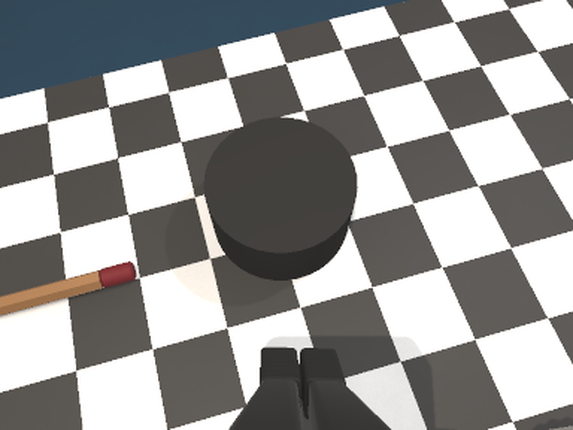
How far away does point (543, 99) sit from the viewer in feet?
0.849

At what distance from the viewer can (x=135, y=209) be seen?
23.4 centimetres

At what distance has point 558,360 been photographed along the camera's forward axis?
0.686ft

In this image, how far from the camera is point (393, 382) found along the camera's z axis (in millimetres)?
205

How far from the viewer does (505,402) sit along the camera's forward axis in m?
0.203

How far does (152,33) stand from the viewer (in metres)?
1.138

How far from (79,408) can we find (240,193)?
9.9 cm

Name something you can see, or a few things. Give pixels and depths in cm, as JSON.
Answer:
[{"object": "cap", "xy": [281, 197], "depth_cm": 20.1}]

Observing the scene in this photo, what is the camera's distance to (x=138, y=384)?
20.3 cm

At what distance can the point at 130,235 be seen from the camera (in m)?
0.229

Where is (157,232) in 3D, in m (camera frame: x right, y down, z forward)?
(-0.055, 0.007, 0.229)

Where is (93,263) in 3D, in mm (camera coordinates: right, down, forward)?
(-81, 20, 223)
